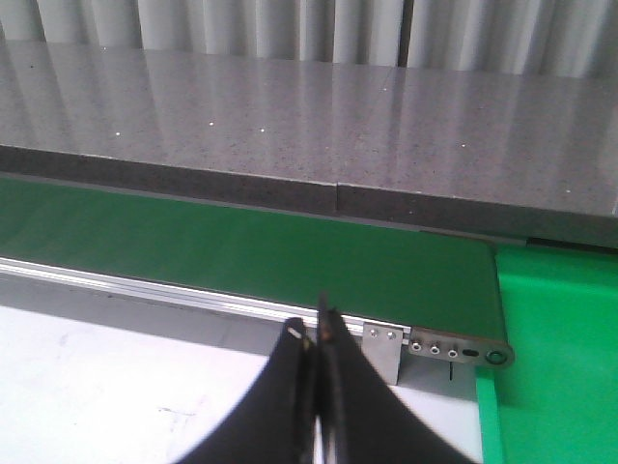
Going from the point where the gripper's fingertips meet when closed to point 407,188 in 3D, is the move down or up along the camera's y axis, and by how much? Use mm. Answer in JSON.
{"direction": "up", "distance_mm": 70}

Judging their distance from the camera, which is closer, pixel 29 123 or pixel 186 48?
pixel 29 123

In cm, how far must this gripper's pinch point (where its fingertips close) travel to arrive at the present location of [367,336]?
30.4

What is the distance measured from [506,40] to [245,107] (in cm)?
61.6

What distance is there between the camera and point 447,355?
393 millimetres

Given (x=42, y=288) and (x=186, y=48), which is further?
(x=186, y=48)

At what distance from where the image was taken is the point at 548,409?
0.41m

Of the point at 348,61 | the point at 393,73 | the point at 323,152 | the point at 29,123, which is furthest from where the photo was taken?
the point at 348,61

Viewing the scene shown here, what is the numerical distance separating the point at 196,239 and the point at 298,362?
1.415 feet

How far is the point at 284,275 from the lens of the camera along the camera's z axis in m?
0.45

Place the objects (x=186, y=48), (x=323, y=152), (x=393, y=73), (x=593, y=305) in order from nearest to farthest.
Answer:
(x=593, y=305) → (x=323, y=152) → (x=393, y=73) → (x=186, y=48)

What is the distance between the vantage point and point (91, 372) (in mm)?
441

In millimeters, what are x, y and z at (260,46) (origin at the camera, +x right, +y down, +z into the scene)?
(-110, -420, 1154)

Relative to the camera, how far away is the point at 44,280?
0.47 metres

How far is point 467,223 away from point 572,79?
669 mm

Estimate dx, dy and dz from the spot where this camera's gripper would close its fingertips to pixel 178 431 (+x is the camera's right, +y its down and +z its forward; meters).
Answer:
(-0.107, 0.139, 0.273)

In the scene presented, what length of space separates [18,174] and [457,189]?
596mm

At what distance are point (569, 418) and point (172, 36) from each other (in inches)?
45.83

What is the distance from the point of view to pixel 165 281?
1.459 ft

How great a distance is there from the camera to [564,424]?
0.40 meters

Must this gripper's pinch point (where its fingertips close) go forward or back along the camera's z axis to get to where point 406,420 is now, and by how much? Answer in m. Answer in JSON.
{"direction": "back", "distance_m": 0.045}

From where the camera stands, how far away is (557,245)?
0.55 m

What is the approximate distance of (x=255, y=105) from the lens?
0.83 metres

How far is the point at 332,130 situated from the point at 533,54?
0.58 m

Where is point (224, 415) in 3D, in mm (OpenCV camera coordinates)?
(-69, 164, 405)

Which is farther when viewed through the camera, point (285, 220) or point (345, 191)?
point (345, 191)

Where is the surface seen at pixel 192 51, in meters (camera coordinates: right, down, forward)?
(-0.290, -0.433, 1.227)
